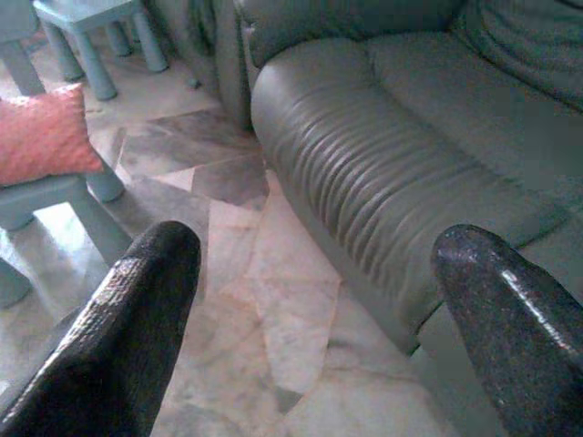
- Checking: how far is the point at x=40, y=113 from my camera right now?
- approximately 768 millimeters
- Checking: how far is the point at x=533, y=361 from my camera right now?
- approximately 65 millimeters
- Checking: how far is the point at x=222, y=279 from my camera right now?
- approximately 950 millimeters
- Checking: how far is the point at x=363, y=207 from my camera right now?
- approximately 556 millimeters
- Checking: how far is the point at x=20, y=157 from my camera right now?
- approximately 714 millimeters
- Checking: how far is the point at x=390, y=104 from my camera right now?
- approximately 675 millimeters
